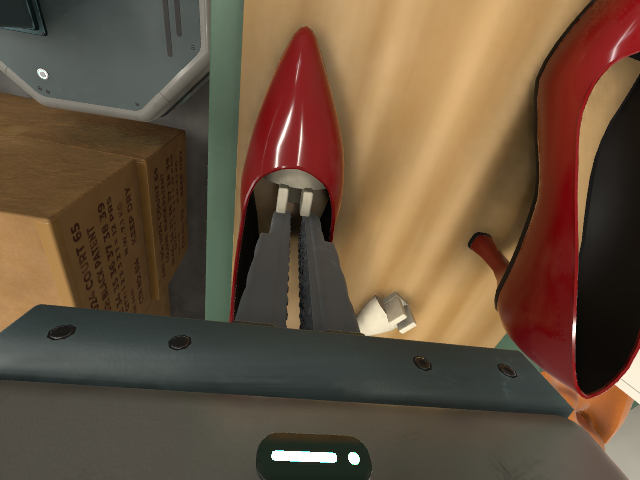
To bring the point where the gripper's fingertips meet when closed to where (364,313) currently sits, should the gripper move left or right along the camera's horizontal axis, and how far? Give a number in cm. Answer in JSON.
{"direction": "right", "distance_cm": 6.1}

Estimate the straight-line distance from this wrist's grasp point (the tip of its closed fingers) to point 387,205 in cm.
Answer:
7.9

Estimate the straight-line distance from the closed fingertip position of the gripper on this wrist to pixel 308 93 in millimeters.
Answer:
85

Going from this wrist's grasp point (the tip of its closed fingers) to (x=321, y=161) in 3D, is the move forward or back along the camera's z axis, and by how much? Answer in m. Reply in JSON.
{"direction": "back", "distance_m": 0.031}

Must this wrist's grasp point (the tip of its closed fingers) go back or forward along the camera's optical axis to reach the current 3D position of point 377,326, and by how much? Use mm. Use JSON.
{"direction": "forward", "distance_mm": 78}

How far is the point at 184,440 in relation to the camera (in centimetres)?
4.8

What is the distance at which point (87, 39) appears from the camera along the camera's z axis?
611 millimetres

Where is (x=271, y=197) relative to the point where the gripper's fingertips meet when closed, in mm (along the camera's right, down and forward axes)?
(-18, -22, 9)

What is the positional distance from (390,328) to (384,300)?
0.088 feet

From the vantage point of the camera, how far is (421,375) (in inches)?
2.82

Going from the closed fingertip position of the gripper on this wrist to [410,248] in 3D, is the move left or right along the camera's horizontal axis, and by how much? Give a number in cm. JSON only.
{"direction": "right", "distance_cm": 9.6}

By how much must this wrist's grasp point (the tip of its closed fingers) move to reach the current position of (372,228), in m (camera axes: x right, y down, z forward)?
(0.061, -0.001, 0.040)

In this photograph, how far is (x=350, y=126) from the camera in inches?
7.92

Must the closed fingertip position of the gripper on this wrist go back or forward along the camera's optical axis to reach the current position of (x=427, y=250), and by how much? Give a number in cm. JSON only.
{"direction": "forward", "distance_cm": 5.5}

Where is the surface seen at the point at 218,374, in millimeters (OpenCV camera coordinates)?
(-21, 28, 61)

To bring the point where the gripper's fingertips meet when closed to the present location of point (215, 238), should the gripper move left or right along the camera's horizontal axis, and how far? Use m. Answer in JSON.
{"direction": "left", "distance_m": 0.072}

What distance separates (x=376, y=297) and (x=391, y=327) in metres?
0.03

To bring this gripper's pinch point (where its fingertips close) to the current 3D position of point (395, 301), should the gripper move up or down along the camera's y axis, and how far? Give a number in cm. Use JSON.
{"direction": "down", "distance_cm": 6.6}

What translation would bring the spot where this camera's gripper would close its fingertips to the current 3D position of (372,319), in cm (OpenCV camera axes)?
(6.8, 8.4, 7.7)

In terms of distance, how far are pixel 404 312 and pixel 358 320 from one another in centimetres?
5.0
